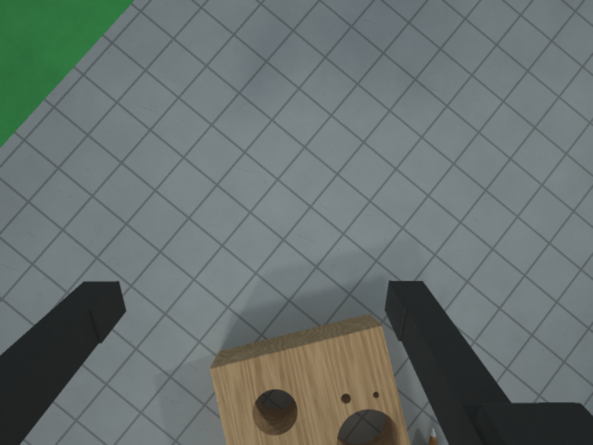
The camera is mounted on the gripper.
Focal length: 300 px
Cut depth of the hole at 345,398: 9 mm
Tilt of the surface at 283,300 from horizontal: 0 degrees
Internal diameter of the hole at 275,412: 33 mm
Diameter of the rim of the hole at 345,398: 7 mm
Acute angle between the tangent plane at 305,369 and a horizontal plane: 0 degrees
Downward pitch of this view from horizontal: 87 degrees
